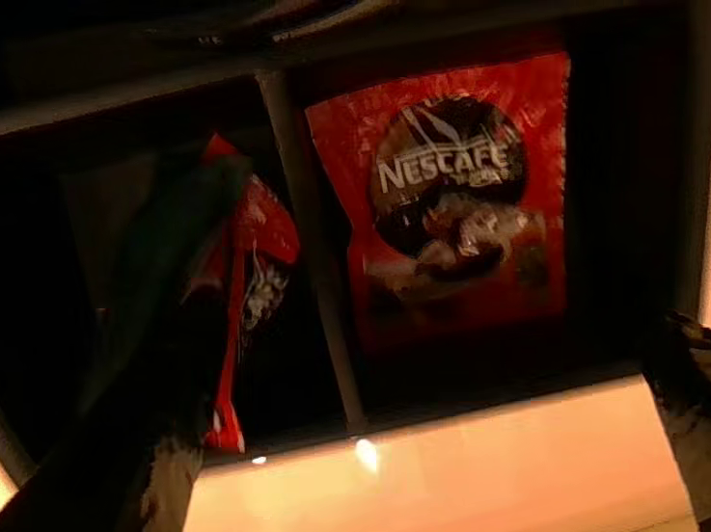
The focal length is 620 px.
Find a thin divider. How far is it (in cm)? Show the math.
Pixel: (322, 278)
Edges: (273, 71), (366, 427)
Size in the image = √((366 - 273)² + (427 - 71)²) = 368 px
True size ≈ 7.6 cm
Distance = focal length × true size / size in the image = 620 × 7.6 / 368 = 12.8 cm
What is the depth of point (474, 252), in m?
0.166
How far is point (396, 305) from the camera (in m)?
0.172
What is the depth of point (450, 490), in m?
0.328
